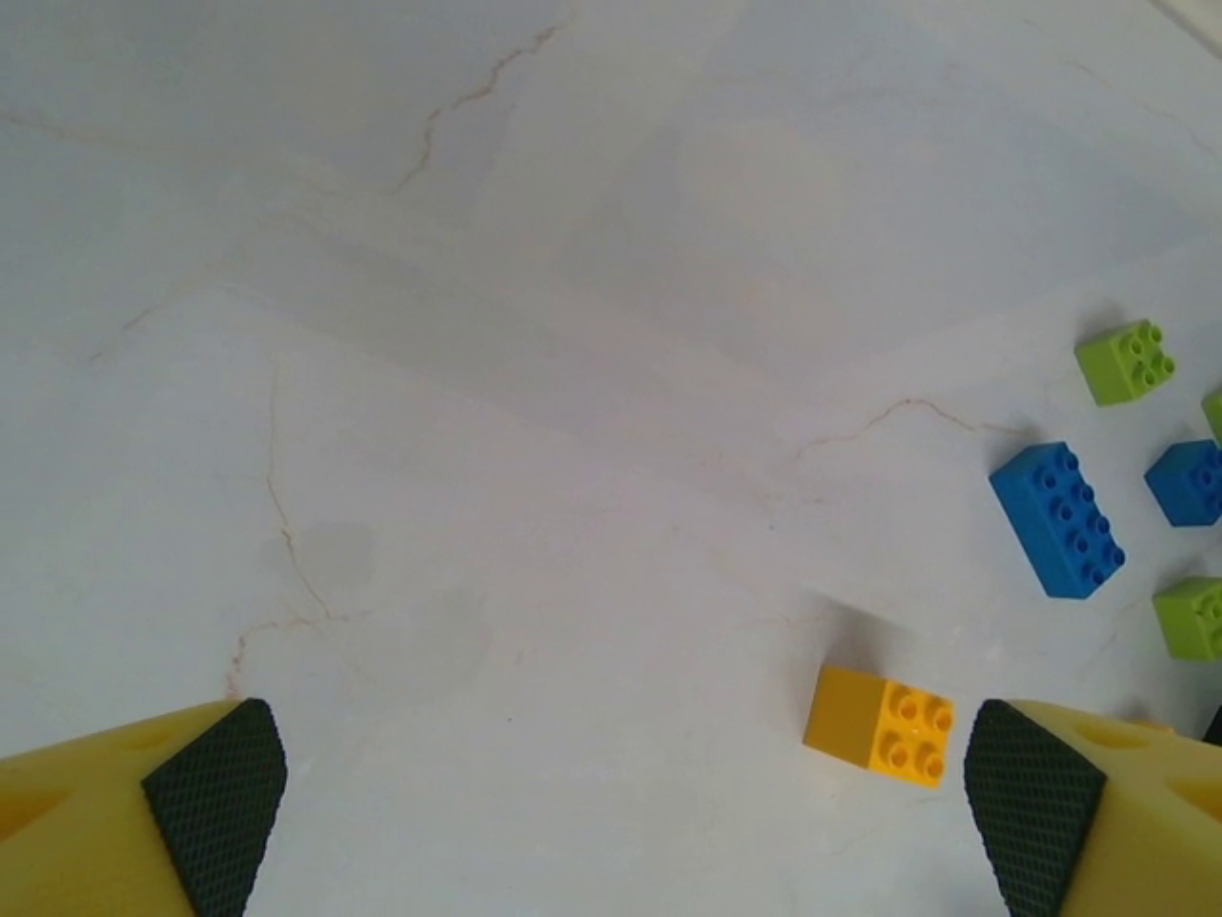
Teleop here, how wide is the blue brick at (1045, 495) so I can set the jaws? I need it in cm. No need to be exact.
Approx. 4 cm
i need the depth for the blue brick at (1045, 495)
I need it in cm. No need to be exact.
Approx. 32 cm
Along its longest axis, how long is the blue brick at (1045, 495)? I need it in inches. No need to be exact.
Approx. 3 in
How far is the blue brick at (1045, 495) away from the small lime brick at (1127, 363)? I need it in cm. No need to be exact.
Approx. 9 cm
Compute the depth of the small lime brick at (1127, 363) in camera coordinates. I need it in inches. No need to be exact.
Approx. 14 in
